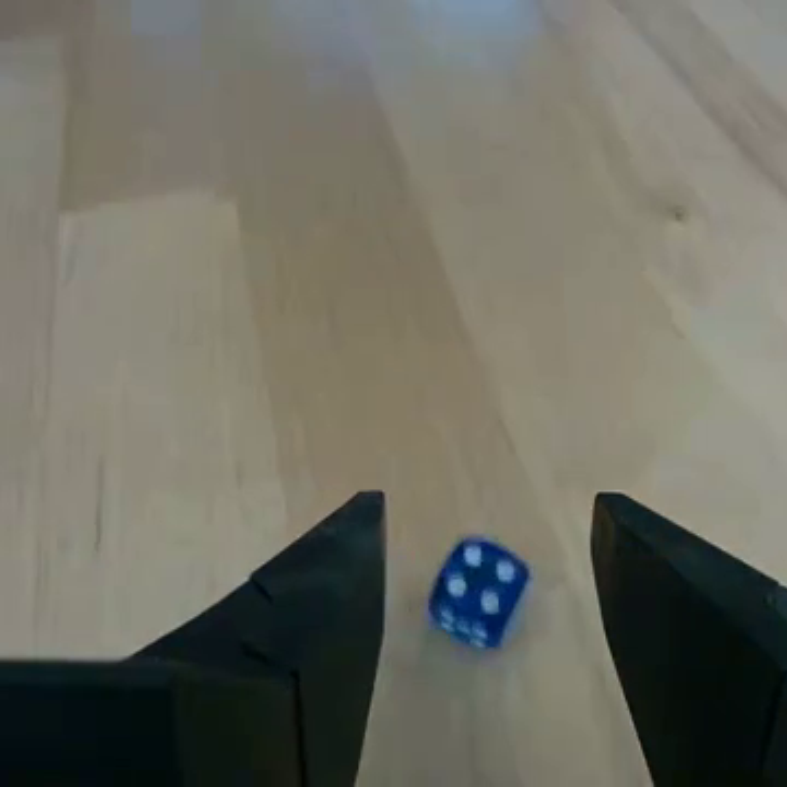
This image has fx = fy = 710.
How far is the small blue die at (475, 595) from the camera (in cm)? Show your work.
Actual size ~ 1.8 cm
Endpoints: (457, 636), (499, 544)
Size in the image = sqrt((499 - 457)**2 + (636 - 544)**2) = 101 px
Distance from the camera = focal length * actual size / size in the image = 710 * 1.8 / 101 = 12.7 cm
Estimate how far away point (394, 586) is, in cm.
13.4
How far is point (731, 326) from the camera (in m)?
0.174
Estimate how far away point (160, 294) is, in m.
0.177
